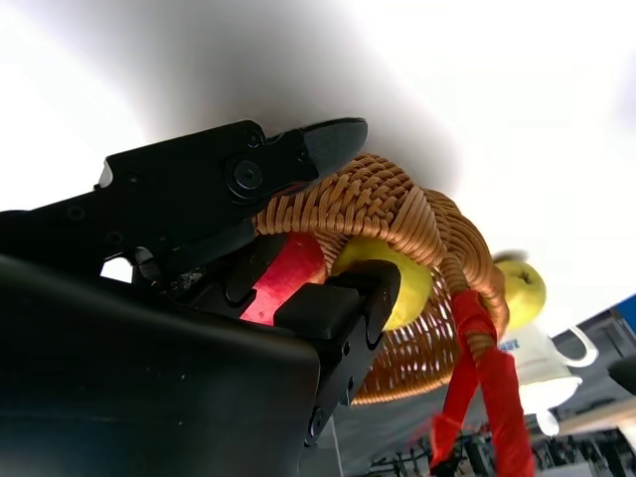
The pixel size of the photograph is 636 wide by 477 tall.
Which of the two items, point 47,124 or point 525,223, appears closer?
point 47,124

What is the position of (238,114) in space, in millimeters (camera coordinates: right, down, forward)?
(-39, -61, 188)

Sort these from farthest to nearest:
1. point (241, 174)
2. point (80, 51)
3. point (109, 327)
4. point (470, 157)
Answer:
point (470, 157), point (80, 51), point (241, 174), point (109, 327)

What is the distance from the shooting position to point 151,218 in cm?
7.9

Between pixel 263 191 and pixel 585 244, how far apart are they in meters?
0.35

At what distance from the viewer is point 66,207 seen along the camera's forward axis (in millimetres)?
70

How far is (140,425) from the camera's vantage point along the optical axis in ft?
0.21

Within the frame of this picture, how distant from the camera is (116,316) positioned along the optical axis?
0.06 m

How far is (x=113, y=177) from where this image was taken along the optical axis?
0.248ft

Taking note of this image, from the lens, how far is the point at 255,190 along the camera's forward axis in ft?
0.30

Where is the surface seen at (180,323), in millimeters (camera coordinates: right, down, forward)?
(-25, 15, 71)

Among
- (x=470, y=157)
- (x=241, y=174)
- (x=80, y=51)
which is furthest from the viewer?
(x=470, y=157)

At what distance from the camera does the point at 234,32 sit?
15.9 cm

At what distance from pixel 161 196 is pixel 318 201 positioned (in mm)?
87

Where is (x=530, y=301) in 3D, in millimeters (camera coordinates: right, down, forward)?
(160, 46, 298)

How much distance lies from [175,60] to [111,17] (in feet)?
0.09

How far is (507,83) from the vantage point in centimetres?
19.8

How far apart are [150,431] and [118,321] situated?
0.064 ft

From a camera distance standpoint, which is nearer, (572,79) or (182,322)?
(182,322)

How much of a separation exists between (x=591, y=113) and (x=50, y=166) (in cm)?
29.5

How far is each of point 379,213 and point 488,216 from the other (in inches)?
6.53

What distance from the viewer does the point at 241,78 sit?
0.17 meters

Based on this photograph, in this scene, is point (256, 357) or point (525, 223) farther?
point (525, 223)
